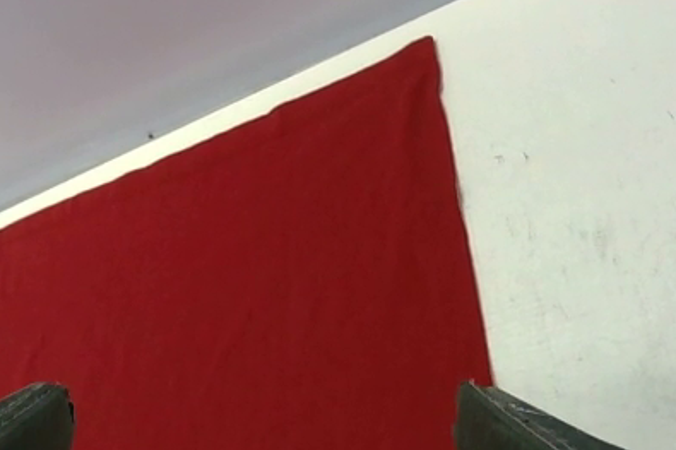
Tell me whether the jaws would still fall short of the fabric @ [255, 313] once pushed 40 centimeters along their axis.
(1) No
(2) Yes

(1)

